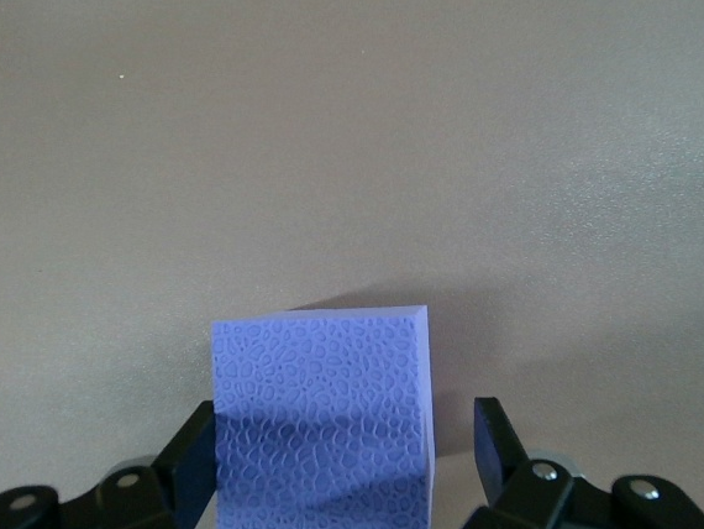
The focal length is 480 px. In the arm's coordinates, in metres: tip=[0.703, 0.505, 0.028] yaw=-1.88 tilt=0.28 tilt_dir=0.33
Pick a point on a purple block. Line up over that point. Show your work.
Purple block: pixel (320, 415)
Where the gripper would land: (350, 412)
Offset right in the image: about -0.001 m
Offset up in the image: about 0.007 m
Image right, in the arm's axes = (cos(yaw), sin(yaw)) = (cos(-1.88), sin(-1.88)) = (-0.304, -0.953)
Image up, in the arm's axes = (-sin(yaw), cos(yaw)) = (0.953, -0.304)
Move = offset right * image right + offset up * image up = -0.001 * (-0.304, -0.953) + 0.007 * (0.953, -0.304) = (0.007, -0.001) m
Target = tip + move = (0.703, 0.505) + (0.007, -0.001) = (0.710, 0.504) m
Length of the move = sqrt(0.007^2 + (-0.001)^2) = 0.007 m
Lined up before the move (within 0.02 m)? 0.007 < 0.02, so yes
